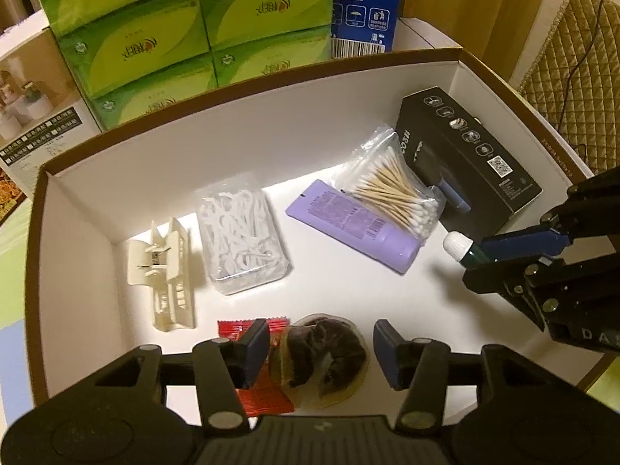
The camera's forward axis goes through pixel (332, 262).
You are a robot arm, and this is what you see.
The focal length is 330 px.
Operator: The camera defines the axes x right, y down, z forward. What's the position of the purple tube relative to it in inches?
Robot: 0.5, -1.0, 10.4
